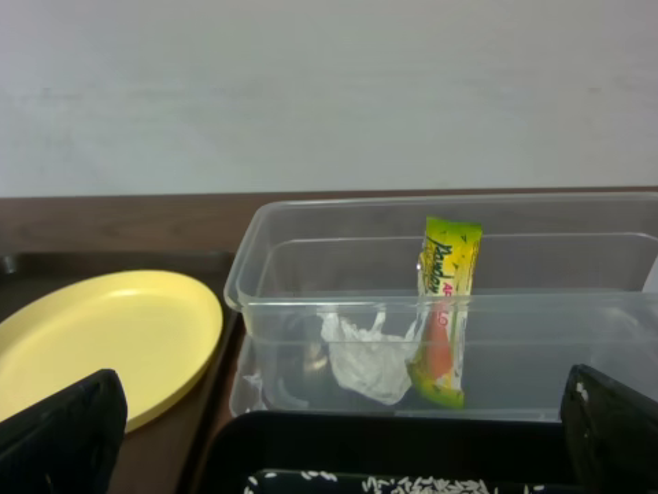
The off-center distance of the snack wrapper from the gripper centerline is 0.085 meters to the right.
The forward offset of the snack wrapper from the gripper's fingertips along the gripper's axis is 0.228 meters.
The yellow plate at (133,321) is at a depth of 0.382 meters.
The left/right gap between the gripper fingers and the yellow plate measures 0.175 meters to the left.
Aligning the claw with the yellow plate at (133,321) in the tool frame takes 0.175 meters to the left and 0.148 meters down.
